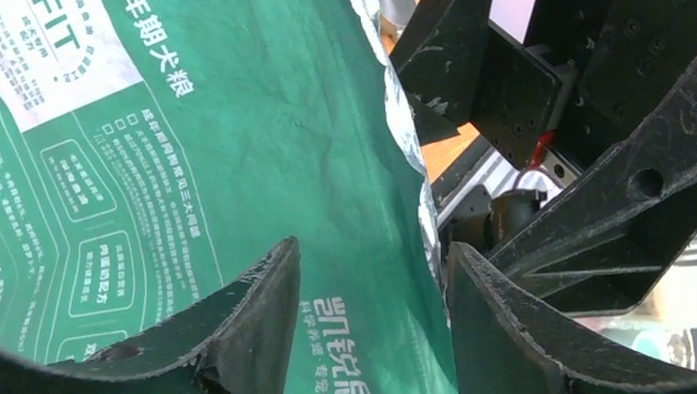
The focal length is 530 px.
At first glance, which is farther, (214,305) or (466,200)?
(466,200)

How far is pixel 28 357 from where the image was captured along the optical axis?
0.19 metres

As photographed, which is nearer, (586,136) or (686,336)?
(586,136)

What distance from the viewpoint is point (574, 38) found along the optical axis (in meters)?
0.20

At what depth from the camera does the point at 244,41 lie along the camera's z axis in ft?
0.52

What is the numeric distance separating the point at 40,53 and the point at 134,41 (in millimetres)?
39

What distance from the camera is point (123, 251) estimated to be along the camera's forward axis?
20.2 cm

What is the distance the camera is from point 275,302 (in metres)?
0.11

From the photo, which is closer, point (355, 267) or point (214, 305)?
point (214, 305)

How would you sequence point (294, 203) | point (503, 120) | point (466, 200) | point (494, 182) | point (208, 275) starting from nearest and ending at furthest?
point (294, 203) < point (208, 275) < point (503, 120) < point (466, 200) < point (494, 182)

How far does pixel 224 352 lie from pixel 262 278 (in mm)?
34

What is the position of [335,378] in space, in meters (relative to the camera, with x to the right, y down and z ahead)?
(-0.004, 0.057, 0.167)

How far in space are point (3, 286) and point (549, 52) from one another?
9.36 inches

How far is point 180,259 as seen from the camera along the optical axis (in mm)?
191

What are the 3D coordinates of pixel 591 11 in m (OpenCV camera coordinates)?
(0.088, -0.067, 0.186)

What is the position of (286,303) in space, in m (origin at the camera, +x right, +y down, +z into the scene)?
(-0.014, 0.024, 0.123)

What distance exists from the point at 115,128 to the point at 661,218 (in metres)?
0.18

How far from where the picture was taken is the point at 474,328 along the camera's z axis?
105mm

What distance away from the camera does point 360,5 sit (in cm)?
13.7

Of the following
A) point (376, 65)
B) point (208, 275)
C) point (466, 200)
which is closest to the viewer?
point (376, 65)

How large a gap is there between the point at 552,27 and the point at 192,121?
0.14 meters

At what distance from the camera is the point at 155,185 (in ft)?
0.62

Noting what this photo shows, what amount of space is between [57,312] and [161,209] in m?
0.06
